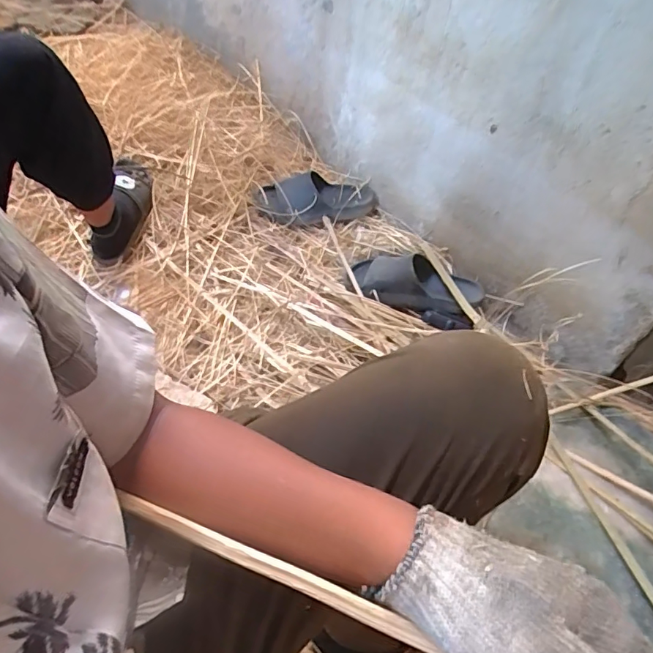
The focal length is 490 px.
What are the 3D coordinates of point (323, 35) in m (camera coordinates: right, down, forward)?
(-0.005, -0.609, 1.023)

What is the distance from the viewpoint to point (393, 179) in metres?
1.125

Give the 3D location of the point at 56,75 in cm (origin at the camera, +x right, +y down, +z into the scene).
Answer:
(-34.7, -32.2, 62.6)

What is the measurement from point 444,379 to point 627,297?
22.25 inches

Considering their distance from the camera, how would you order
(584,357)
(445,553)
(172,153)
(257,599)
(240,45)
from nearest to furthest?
(445,553) → (257,599) → (584,357) → (172,153) → (240,45)

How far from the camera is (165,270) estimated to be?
3.215 feet

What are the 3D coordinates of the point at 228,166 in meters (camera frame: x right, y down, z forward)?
(-0.222, -0.364, 1.112)

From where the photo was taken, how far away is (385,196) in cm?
116.1

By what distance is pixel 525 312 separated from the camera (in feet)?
3.166

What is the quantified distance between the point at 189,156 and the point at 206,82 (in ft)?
1.057

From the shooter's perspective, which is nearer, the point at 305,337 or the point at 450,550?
the point at 450,550

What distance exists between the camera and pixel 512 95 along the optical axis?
32.01 inches

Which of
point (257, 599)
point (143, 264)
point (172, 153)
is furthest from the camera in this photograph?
point (172, 153)

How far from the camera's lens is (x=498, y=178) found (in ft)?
2.916

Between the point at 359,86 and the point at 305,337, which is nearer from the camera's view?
the point at 305,337

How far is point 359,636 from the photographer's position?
0.583 m

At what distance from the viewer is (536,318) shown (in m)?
0.949

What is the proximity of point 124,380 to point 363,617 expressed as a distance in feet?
0.670

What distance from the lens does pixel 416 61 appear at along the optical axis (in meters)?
0.918

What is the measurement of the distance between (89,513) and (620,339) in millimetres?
848

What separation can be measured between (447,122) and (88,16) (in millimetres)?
1446

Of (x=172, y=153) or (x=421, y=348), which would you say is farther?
(x=172, y=153)

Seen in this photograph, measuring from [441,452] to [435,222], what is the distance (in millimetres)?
793
